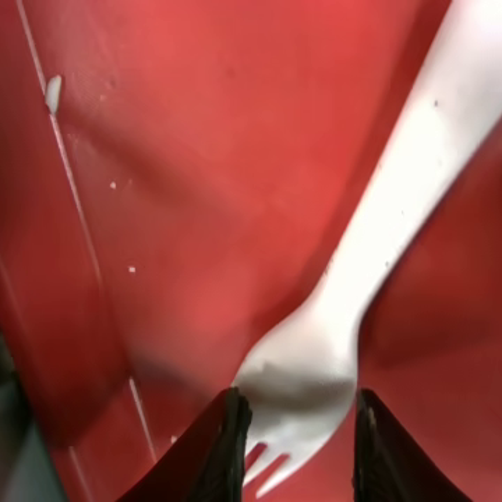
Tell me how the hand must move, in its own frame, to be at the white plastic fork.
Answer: right: 3.7 cm, up: 7.2 cm, forward: 2.0 cm
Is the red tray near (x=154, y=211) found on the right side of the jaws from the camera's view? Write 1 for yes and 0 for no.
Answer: 0
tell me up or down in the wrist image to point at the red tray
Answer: up
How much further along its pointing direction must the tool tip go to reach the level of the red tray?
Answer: approx. 1.8 cm
